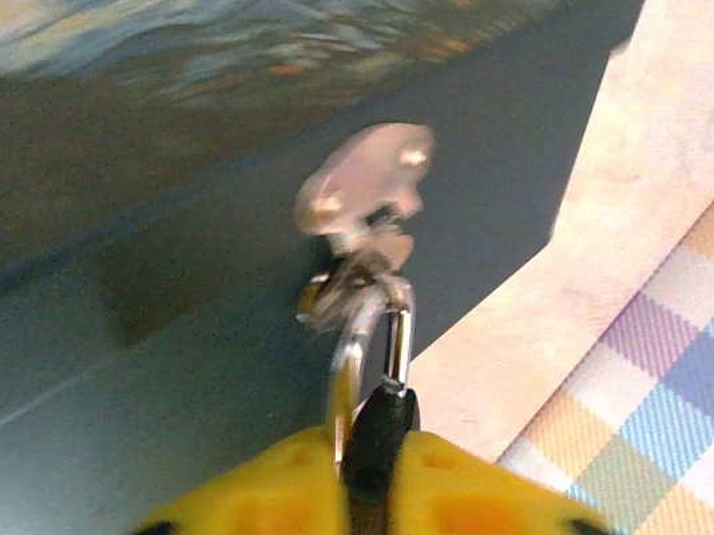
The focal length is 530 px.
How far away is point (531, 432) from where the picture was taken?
0.744m

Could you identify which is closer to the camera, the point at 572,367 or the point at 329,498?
the point at 329,498

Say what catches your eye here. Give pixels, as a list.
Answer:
- hasp (361, 189)

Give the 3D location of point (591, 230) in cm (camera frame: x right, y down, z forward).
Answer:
(21.5, -3.4, 47.6)

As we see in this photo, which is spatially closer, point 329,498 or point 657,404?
point 329,498

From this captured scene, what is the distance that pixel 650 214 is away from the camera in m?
0.547

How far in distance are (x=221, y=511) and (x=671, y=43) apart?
45.0 cm

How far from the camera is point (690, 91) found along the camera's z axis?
0.447 m

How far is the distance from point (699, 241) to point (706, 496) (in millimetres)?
328

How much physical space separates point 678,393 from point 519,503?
2.388 feet

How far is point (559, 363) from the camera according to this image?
0.629 meters

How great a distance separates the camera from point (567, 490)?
69 millimetres

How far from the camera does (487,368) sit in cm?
50.2

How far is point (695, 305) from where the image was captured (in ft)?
2.256

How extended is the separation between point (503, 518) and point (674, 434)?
72.7 centimetres

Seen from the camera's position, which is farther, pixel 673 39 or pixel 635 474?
pixel 635 474

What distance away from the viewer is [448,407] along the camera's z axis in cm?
49.6

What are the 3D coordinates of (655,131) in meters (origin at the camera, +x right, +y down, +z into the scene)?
(0.260, -0.118, 0.448)
